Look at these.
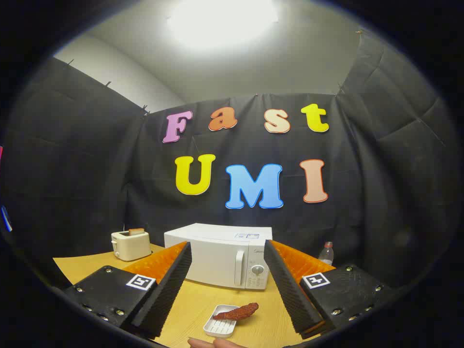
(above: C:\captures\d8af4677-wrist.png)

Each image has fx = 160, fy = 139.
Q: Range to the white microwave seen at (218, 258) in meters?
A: 0.458 metres.
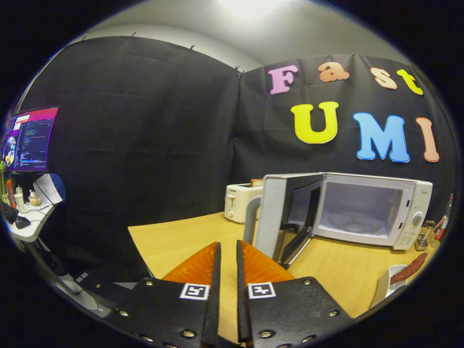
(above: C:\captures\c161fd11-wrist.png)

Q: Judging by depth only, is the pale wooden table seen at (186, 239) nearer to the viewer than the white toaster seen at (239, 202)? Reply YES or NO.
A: YES.
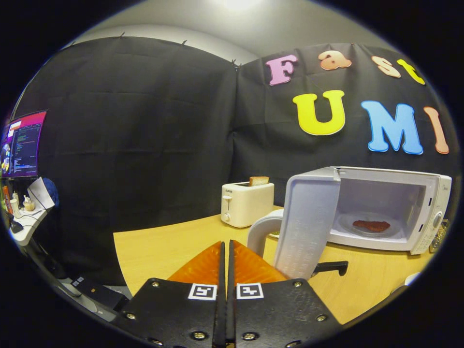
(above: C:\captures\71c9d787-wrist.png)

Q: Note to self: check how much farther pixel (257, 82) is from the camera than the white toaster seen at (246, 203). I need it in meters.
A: 0.491 metres.
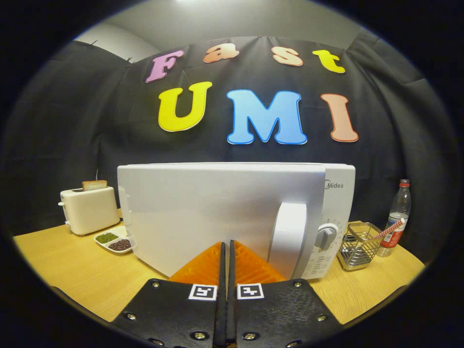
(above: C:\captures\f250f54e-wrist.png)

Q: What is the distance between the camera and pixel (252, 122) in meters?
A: 0.647 metres.
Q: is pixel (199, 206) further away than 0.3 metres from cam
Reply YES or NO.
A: NO.
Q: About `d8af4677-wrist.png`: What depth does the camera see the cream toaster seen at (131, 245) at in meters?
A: 0.600 metres.
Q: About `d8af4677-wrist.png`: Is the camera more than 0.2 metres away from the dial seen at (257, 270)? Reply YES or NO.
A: YES.
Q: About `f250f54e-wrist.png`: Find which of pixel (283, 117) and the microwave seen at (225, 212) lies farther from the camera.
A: Pixel (283, 117).
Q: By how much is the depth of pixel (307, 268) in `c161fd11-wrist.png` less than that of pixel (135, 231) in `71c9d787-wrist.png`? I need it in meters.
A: 0.162 metres.
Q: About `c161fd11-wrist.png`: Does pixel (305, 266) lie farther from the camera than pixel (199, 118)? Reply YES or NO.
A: NO.
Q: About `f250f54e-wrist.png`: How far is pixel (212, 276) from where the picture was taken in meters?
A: 0.080 metres.
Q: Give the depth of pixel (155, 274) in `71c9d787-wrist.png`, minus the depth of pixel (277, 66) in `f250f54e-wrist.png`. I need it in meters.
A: -0.395 metres.
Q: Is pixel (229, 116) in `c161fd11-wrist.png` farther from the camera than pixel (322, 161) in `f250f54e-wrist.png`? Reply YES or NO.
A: YES.
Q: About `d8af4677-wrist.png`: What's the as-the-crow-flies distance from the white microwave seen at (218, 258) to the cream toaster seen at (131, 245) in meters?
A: 0.489 metres.
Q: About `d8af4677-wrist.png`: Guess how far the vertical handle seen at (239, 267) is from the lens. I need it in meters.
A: 0.419 metres.
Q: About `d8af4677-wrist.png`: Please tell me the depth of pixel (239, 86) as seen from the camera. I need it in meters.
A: 2.118 metres.
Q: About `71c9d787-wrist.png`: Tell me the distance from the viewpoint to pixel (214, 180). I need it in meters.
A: 1.033 metres.
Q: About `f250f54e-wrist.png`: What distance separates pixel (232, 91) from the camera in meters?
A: 0.664 metres.
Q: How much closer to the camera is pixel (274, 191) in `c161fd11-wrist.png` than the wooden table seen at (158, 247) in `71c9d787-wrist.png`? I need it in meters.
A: 0.183 metres.
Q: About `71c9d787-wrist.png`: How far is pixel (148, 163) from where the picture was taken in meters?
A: 0.769 metres.
